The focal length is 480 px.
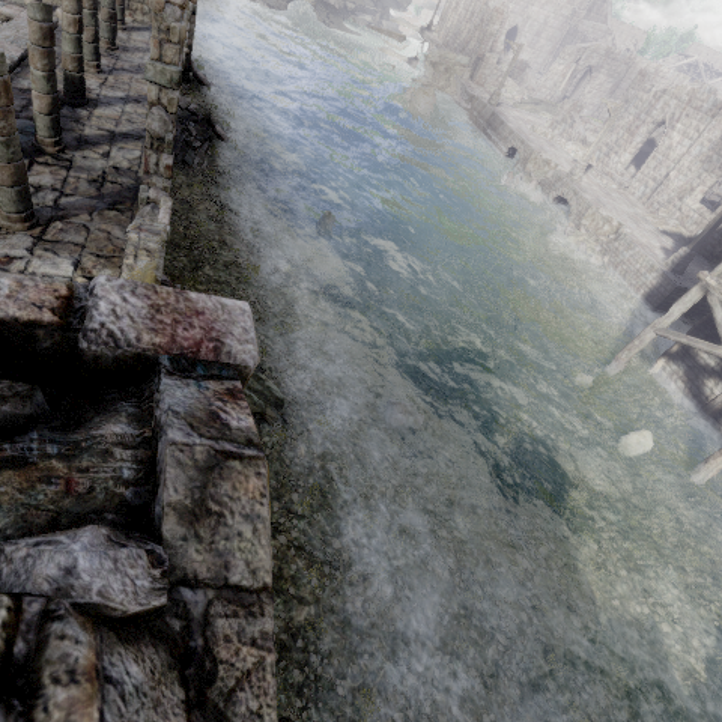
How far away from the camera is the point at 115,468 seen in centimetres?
114

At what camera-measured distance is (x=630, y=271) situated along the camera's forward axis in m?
26.2

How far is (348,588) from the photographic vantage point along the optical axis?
9562 mm

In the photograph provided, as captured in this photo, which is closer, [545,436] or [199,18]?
[545,436]

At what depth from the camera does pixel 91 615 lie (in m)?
0.86

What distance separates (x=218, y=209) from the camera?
17.5 m

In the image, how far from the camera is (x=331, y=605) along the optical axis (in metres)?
9.14

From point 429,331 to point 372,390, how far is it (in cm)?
466

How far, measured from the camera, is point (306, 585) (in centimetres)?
912

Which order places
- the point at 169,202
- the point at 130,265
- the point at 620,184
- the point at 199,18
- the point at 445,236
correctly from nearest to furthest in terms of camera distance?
the point at 130,265 → the point at 169,202 → the point at 445,236 → the point at 620,184 → the point at 199,18

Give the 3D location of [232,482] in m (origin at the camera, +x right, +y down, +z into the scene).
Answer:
(-0.31, 0.29, 1.13)

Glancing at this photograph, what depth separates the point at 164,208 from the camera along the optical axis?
957 cm

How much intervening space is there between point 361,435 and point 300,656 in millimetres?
5564

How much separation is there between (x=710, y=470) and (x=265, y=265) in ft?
51.7

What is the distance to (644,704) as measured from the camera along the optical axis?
10.8 m

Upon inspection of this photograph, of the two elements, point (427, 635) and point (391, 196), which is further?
point (391, 196)

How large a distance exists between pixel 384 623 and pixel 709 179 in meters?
31.9

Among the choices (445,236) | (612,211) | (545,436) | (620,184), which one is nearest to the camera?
(545,436)

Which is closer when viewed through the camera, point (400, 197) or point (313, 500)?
point (313, 500)

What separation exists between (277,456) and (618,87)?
58307 millimetres

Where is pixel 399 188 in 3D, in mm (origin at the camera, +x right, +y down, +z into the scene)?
(2066, -9847, 27318)

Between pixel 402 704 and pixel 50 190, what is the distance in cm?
1285

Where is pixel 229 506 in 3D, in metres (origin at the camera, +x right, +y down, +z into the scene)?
(-0.31, 0.33, 1.11)
